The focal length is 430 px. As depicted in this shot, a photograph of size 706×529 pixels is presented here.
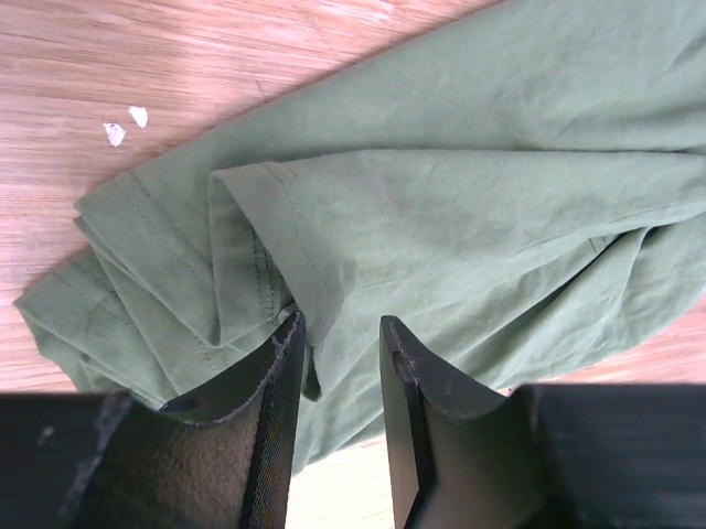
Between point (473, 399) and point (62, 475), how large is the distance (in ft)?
0.200

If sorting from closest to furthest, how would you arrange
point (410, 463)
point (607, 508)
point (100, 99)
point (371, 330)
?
point (607, 508) → point (410, 463) → point (100, 99) → point (371, 330)

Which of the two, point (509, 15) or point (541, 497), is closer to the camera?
point (541, 497)

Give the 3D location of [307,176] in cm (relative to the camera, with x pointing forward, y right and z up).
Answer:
(15.9, -1.7, 3.3)

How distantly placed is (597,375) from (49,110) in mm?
368

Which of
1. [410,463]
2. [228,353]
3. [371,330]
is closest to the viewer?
[410,463]

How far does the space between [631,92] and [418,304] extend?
151 mm

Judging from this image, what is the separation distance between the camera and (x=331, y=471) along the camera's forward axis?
250 millimetres

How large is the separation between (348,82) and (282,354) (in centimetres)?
11.5

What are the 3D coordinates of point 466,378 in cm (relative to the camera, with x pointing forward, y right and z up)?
(8.8, 2.3, -2.3)

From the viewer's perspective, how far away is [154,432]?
0.123ft

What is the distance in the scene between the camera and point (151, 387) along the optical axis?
0.166 meters

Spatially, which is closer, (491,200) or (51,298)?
(51,298)

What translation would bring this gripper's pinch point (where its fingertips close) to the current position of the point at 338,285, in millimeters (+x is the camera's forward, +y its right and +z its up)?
(22, -3, 11)

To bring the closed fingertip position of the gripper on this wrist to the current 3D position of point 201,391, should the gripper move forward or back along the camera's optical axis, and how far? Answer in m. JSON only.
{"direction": "back", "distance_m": 0.070}

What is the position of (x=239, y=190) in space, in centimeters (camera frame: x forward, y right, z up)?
(15.3, -4.0, 2.7)

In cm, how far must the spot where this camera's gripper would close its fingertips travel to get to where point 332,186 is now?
5.0

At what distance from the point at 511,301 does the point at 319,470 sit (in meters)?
0.145

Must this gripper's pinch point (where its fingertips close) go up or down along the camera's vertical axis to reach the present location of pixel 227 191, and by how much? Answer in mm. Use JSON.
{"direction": "up", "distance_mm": 45}

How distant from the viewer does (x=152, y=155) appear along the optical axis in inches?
6.14

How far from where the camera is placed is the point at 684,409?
0.109 ft

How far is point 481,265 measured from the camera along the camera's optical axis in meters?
0.200

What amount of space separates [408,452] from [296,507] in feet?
0.687

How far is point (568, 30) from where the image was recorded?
19.6 centimetres

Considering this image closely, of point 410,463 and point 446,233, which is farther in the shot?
point 446,233

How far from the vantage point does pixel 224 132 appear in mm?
156

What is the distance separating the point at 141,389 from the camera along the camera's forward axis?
0.546 feet
